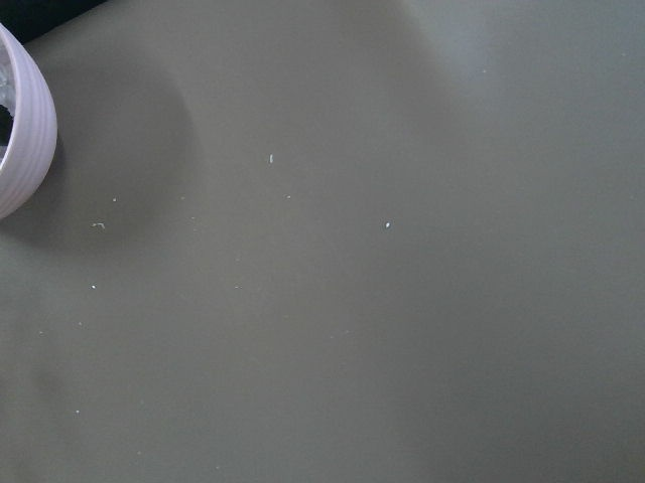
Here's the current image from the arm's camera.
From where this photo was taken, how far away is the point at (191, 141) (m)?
0.412

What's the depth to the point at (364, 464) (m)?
0.377

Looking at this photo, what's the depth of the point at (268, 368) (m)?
0.391

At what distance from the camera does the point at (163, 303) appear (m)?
0.406

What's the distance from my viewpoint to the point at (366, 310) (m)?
0.384

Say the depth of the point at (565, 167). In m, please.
0.371

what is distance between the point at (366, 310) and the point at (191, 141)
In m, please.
0.211

